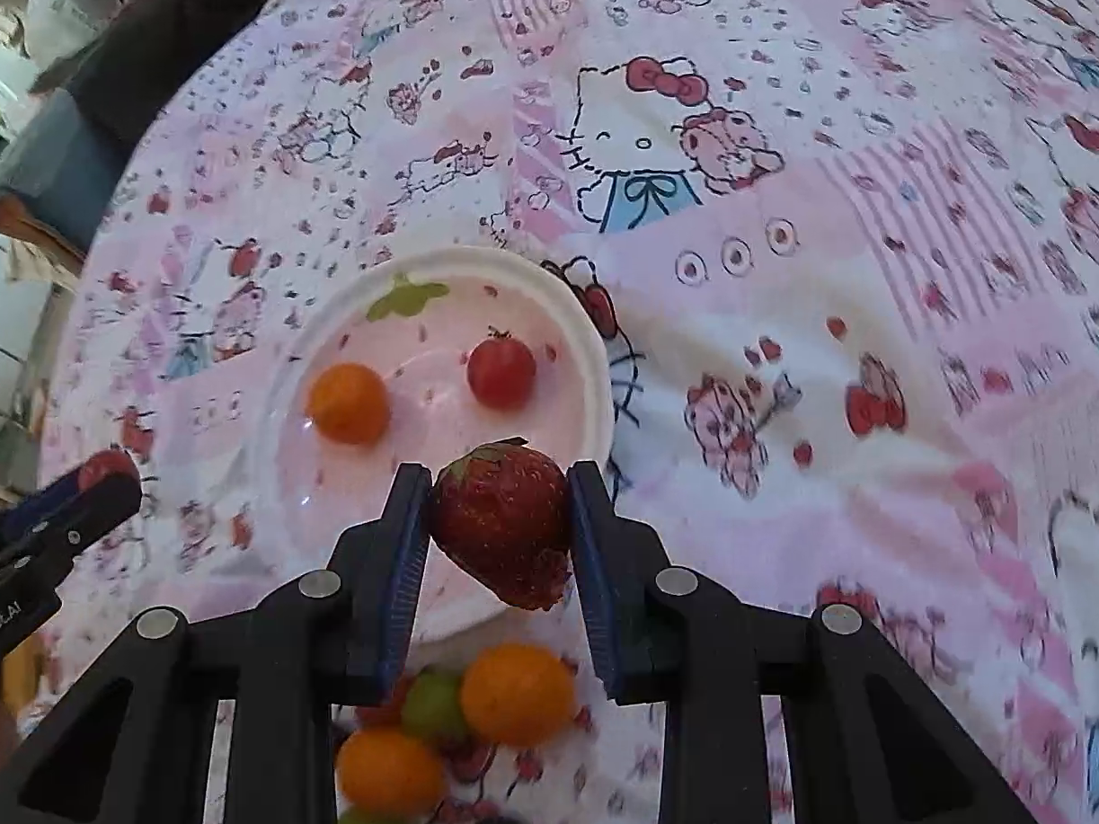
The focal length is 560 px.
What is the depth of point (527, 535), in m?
0.11
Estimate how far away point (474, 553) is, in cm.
10.9
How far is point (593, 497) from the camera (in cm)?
10.3
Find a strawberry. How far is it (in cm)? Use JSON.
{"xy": [498, 518], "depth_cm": 10.7}
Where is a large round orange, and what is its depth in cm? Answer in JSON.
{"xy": [518, 692], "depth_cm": 16.9}
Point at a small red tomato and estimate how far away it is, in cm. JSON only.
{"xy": [502, 363], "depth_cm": 25.1}
